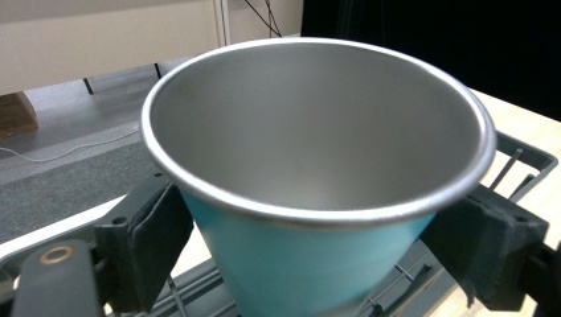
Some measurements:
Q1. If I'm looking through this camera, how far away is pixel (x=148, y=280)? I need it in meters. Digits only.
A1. 0.071

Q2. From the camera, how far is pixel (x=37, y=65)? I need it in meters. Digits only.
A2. 1.071

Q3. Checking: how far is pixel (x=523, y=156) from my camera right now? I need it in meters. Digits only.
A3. 0.149

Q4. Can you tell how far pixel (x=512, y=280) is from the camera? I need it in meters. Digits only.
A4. 0.067

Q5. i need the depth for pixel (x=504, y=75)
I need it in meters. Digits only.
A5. 0.852

